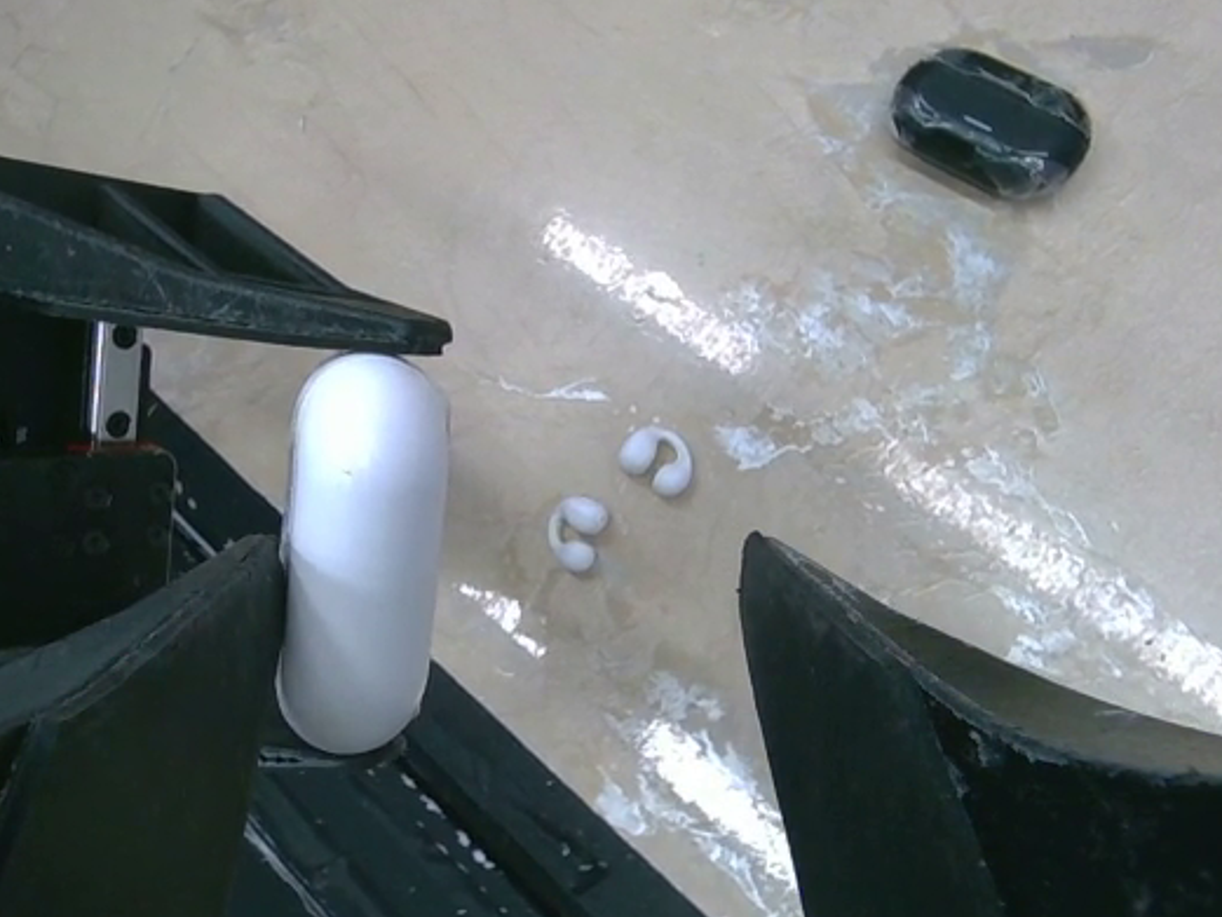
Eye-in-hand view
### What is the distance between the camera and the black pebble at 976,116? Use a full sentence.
The camera sees the black pebble at 976,116 at a depth of 311 millimeters.

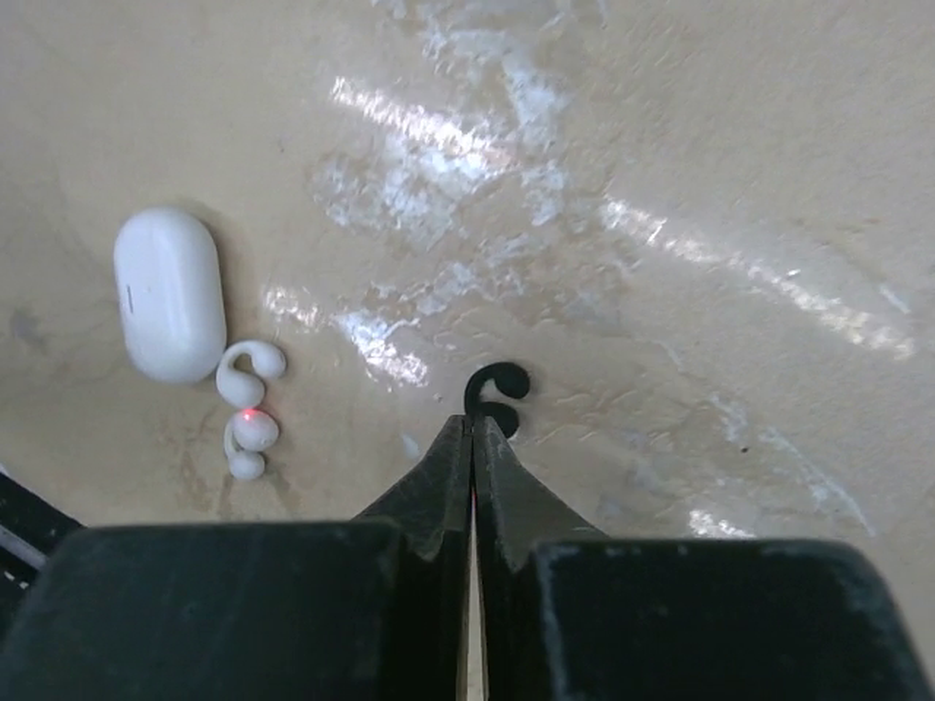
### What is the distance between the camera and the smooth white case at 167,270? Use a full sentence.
The camera sees the smooth white case at 167,270 at a depth of 206 millimeters.

